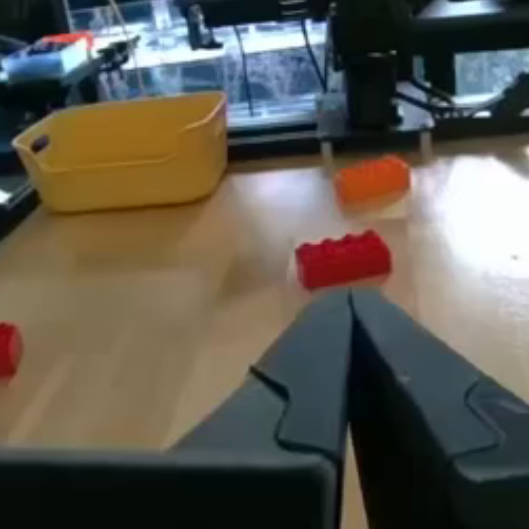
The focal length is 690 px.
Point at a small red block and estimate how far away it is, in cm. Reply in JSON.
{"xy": [342, 260], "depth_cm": 49.5}
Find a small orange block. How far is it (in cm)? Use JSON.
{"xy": [374, 180], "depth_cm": 63.2}
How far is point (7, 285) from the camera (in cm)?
56.9
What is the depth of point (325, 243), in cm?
51.1
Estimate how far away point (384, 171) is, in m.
0.64
